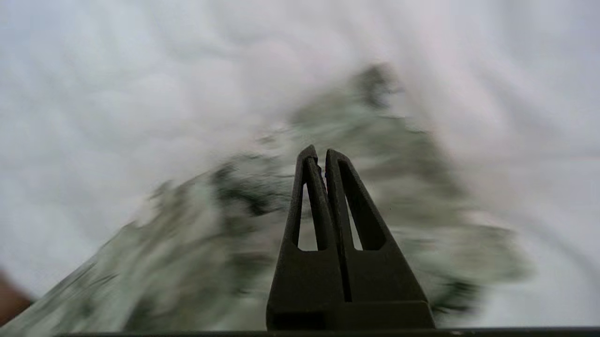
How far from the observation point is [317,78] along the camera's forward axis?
222 mm

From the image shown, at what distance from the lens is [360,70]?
0.21 m

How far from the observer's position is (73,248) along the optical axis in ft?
1.68

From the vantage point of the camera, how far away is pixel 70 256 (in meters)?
0.53
